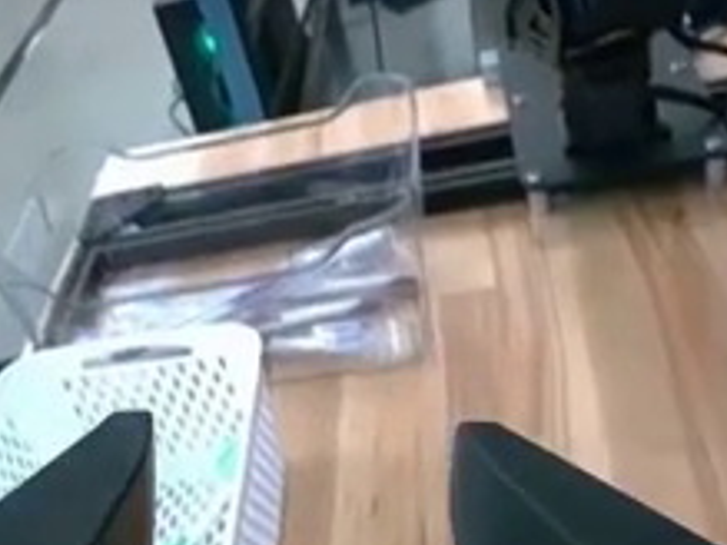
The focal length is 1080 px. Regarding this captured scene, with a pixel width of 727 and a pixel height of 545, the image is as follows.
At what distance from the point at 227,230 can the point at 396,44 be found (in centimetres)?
199.1

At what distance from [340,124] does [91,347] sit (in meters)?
0.346

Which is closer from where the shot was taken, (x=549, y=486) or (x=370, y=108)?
(x=549, y=486)

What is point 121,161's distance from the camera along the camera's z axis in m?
0.896

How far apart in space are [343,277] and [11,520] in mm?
576

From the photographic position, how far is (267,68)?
2100 millimetres

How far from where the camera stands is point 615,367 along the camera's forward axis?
58.3cm

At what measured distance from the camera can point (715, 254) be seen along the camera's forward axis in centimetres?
63.9

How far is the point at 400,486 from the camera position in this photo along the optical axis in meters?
0.546

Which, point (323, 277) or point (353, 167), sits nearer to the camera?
point (323, 277)

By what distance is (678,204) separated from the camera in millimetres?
685

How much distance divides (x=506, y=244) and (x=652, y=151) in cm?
10.8

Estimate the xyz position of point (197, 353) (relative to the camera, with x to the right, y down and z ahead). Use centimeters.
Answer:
(-8.6, 4.2, 54.4)

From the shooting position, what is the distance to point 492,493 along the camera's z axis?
95 mm

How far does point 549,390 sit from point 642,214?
0.524 feet

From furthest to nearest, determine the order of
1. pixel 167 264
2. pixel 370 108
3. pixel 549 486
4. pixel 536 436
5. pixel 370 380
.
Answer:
pixel 370 108 → pixel 167 264 → pixel 370 380 → pixel 536 436 → pixel 549 486

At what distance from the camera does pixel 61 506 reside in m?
0.081

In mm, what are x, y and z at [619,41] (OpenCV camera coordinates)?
(150, -138, 677)

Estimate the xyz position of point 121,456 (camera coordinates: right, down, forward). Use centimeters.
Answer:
(-2.1, 1.6, 9.3)

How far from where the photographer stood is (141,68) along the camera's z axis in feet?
11.023

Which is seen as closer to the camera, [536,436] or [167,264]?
[536,436]

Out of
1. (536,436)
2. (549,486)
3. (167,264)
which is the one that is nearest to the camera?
(549,486)

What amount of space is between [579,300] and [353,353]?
131 millimetres
